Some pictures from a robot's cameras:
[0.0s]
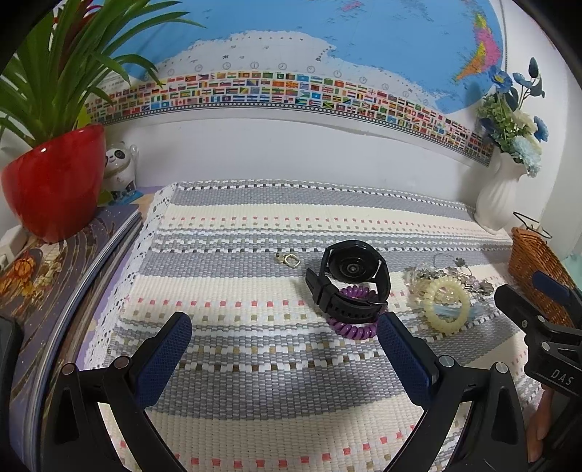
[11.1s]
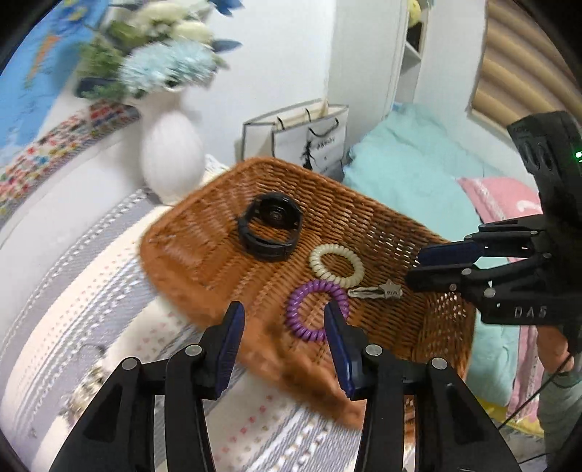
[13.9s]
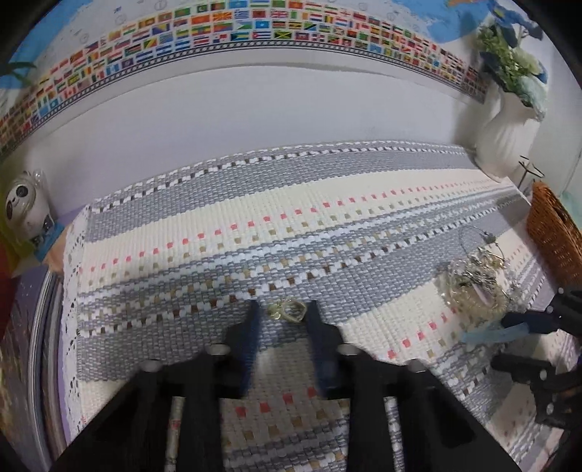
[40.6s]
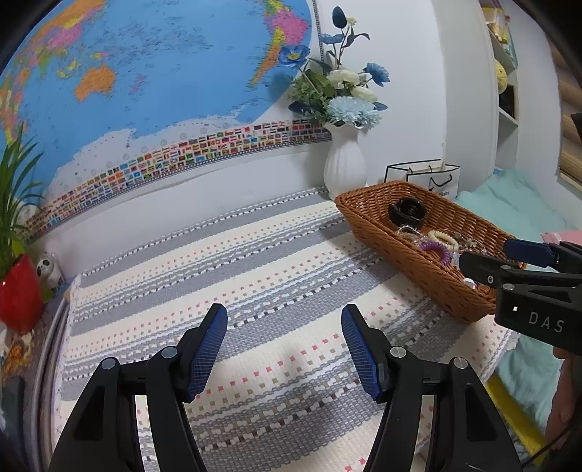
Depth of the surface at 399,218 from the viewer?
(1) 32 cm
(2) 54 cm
(1) 32 cm
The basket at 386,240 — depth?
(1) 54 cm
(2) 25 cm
(2) 25 cm
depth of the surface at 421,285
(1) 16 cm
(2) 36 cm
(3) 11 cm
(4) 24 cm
(4) 24 cm
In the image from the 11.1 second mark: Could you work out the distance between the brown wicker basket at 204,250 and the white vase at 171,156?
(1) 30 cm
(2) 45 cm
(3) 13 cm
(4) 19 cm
(3) 13 cm
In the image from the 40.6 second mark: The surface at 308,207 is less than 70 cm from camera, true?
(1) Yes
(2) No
(1) Yes
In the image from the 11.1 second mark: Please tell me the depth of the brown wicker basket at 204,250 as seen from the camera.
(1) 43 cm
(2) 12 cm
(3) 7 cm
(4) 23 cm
(4) 23 cm
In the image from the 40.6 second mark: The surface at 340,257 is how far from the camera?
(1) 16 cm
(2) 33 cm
(2) 33 cm
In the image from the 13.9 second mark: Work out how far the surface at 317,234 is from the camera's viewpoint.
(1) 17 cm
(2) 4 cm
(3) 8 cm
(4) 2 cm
(1) 17 cm
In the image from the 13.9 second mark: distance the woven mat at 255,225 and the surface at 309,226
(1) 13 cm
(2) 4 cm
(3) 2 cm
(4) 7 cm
(2) 4 cm
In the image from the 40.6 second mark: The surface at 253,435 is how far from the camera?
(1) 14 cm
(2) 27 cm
(1) 14 cm
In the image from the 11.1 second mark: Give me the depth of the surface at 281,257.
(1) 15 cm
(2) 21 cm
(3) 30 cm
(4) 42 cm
(2) 21 cm
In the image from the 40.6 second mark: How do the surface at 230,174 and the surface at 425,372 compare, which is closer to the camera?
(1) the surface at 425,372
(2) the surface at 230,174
(1) the surface at 425,372
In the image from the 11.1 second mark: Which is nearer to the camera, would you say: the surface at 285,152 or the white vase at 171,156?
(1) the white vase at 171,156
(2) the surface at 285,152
(1) the white vase at 171,156
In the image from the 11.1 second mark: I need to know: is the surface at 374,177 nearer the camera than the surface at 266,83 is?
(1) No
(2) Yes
(2) Yes
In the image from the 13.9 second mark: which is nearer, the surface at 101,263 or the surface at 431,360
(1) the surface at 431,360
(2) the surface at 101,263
(1) the surface at 431,360
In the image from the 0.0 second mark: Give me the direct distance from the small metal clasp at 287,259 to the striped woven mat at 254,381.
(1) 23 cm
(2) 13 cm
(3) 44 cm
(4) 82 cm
(2) 13 cm
